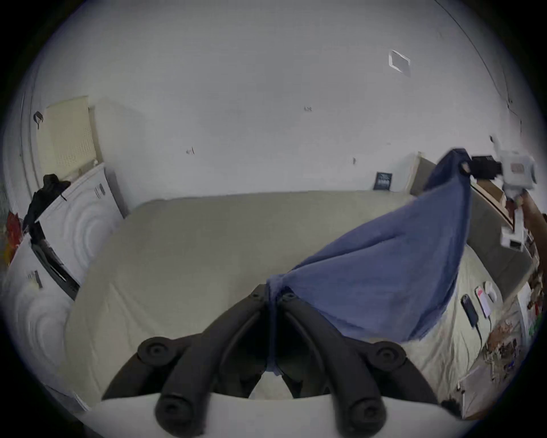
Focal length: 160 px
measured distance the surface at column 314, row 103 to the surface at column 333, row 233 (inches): 23.4
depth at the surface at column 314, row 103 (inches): 24.1
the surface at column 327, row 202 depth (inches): 31.0
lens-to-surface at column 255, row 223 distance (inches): 26.0
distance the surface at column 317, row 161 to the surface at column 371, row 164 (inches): 13.8
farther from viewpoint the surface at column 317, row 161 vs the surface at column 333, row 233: surface at column 317, row 161
